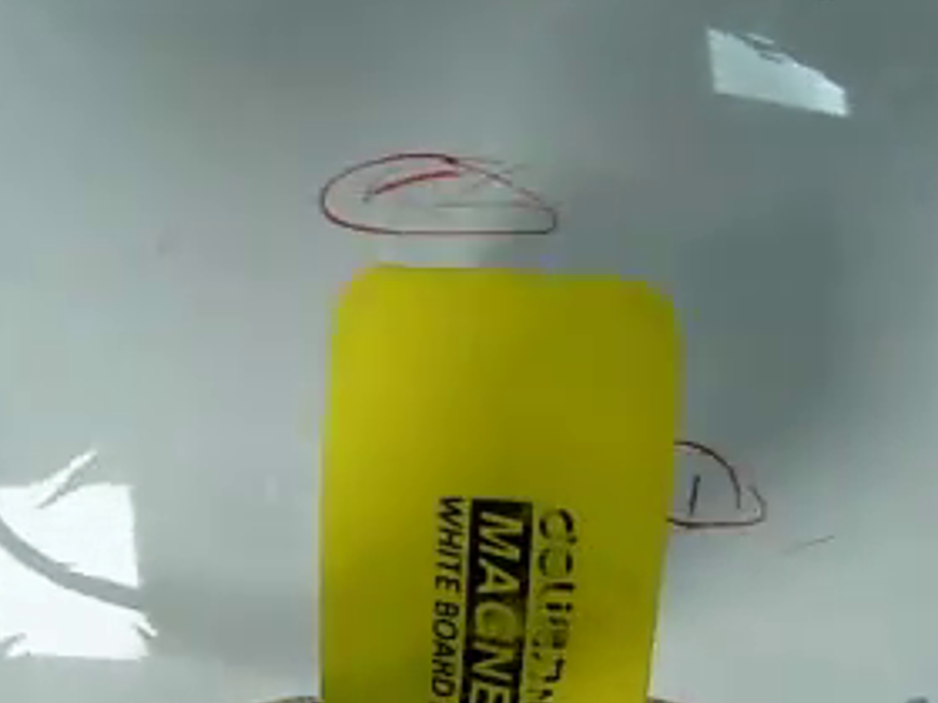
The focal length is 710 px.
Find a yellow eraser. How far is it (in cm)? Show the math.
Pixel: (500, 420)
Opposite edges: (322, 596), (656, 618)
Size in the image = √((656 - 322)² + (618 - 596)²) = 335 px
Real size ≈ 4.4 cm
Distance = focal length × real size / size in the image = 710 × 4.4 / 335 = 9.3 cm
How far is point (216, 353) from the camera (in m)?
0.17
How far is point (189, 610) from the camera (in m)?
0.18
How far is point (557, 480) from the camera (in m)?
0.09
